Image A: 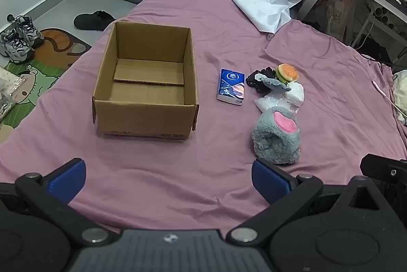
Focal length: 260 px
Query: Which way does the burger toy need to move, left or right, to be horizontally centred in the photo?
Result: left
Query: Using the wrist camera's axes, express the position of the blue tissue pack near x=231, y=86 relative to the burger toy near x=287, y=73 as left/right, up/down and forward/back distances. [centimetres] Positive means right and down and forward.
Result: [-13.8, +3.2, -3.4]
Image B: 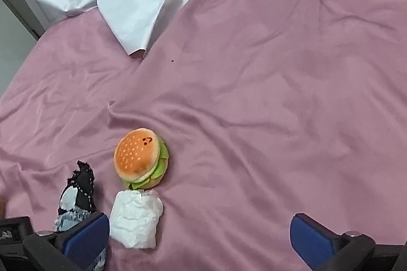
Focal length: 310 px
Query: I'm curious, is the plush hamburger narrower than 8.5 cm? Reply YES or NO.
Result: YES
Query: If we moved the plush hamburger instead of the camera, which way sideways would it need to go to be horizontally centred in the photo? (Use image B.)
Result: right
